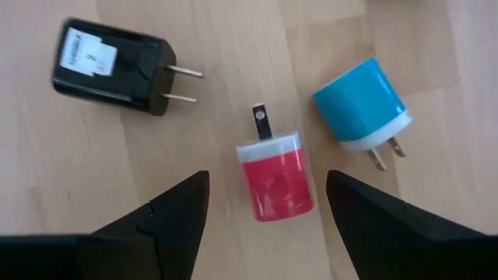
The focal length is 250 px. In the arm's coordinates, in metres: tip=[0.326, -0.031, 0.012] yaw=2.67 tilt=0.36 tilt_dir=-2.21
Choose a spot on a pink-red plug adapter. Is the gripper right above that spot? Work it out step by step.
Pink-red plug adapter: pixel (274, 175)
Spot straight below the gripper: (272, 181)
Error right in the picture ≈ 0.001 m
Error up in the picture ≈ 0.003 m
Picture right, in the arm's axes = (cos(yaw), sin(yaw)) = (cos(2.67), sin(2.67)) = (-0.891, 0.454)
Picture up, in the arm's axes = (-sin(yaw), cos(yaw)) = (-0.454, -0.891)
Move = error right * picture right + error up * picture up = 0.001 * (-0.891, 0.454) + 0.003 * (-0.454, -0.891) = (-0.002, -0.002) m
New position = tip + move = (0.326, -0.031) + (-0.002, -0.002) = (0.324, -0.033) m
Distance to move = sqrt((-0.002)^2 + (-0.002)^2) = 0.003 m
Lined up (within 0.02 m)? 0.003 < 0.02, so yes
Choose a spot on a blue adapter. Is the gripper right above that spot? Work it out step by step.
Blue adapter: pixel (362, 105)
Spot straight below the gripper: (272, 181)
Error right in the picture ≈ 0.040 m
Error up in the picture ≈ 0.033 m
Picture right, in the arm's axes = (cos(yaw), sin(yaw)) = (cos(2.67), sin(2.67)) = (-0.891, 0.454)
Picture up, in the arm's axes = (-sin(yaw), cos(yaw)) = (-0.454, -0.891)
Move = error right * picture right + error up * picture up = 0.040 * (-0.891, 0.454) + 0.033 * (-0.454, -0.891) = (-0.051, -0.011) m
New position = tip + move = (0.326, -0.031) + (-0.051, -0.011) = (0.275, -0.042) m
Distance to move = sqrt((-0.051)^2 + (-0.011)^2) = 0.052 m
Lined up (within 0.02 m)? 0.052 >= 0.02, so no
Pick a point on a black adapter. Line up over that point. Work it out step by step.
Black adapter: pixel (112, 66)
Spot straight below the gripper: (272, 181)
Error right in the picture ≈ -0.063 m
Error up in the picture ≈ 0.046 m
Picture right, in the arm's axes = (cos(yaw), sin(yaw)) = (cos(2.67), sin(2.67)) = (-0.891, 0.454)
Picture up, in the arm's axes = (-sin(yaw), cos(yaw)) = (-0.454, -0.891)
Move = error right * picture right + error up * picture up = -0.063 * (-0.891, 0.454) + 0.046 * (-0.454, -0.891) = (0.035, -0.070) m
New position = tip + move = (0.326, -0.031) + (0.035, -0.070) = (0.361, -0.101) m
Distance to move = sqrt(0.035^2 + (-0.070)^2) = 0.078 m
Lined up to begin with (within 0.02 m)? 0.078 >= 0.02, so no
